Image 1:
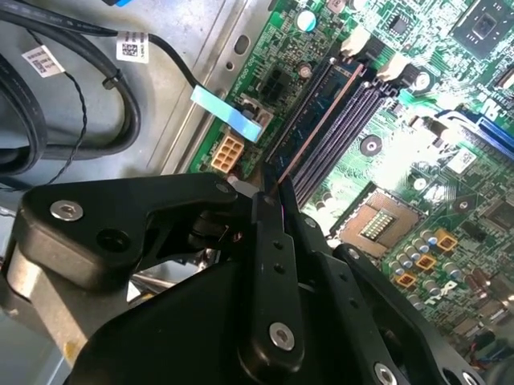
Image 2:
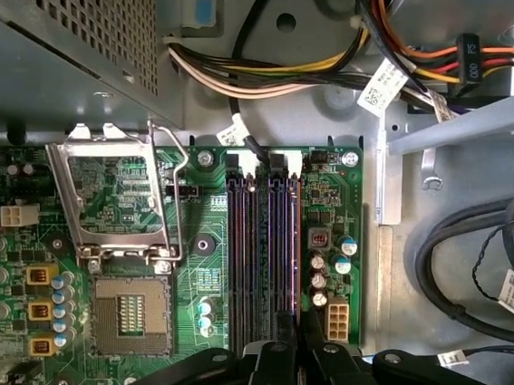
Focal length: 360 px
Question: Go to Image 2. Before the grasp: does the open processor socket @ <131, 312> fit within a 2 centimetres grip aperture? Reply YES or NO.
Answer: NO

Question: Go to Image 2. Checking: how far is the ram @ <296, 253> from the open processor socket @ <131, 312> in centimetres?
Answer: 9.2 centimetres

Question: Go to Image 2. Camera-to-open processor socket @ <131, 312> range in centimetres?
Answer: 18.5 centimetres

